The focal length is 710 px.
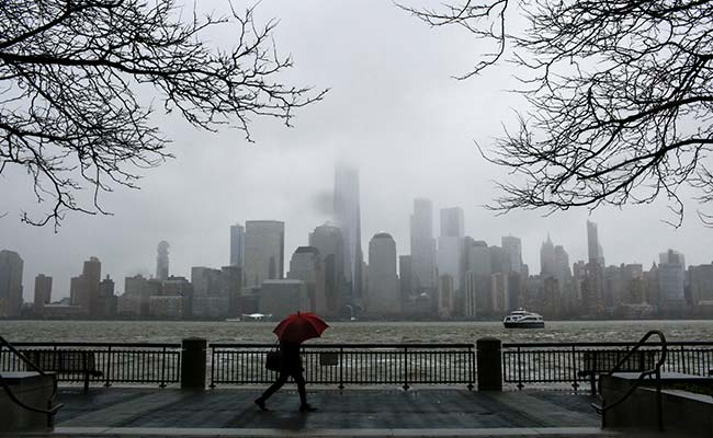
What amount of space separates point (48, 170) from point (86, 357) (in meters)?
7.20

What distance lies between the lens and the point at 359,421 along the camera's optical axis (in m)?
11.7

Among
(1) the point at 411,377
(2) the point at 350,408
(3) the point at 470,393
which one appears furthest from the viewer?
(1) the point at 411,377

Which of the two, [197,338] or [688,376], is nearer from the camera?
[688,376]

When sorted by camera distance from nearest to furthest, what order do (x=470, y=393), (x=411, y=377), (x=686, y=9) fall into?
1. (x=686, y=9)
2. (x=470, y=393)
3. (x=411, y=377)

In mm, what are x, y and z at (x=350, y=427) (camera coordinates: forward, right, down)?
(10883, -92, 3202)

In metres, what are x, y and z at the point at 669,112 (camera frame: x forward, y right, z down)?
(10.94, 4.82, -1.65)

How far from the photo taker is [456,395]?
16078 millimetres

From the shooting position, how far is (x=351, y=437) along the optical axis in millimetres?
9148

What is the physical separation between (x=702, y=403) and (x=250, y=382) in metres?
12.7

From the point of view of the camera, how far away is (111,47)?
9.27 metres

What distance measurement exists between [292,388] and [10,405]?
954 centimetres

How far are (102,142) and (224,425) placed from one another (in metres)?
4.72

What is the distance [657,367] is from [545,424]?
8.97 feet

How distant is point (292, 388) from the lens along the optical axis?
60.7 ft

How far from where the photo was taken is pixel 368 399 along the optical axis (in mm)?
15336

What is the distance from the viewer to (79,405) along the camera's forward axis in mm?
14070

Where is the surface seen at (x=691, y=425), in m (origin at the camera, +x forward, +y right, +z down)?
(8.52, 4.02, 2.48)

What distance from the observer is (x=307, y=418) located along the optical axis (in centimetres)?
1198

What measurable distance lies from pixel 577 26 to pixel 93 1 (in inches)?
249

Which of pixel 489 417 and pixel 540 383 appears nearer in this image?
pixel 489 417

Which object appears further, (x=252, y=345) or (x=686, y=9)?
(x=252, y=345)

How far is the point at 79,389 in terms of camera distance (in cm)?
1755
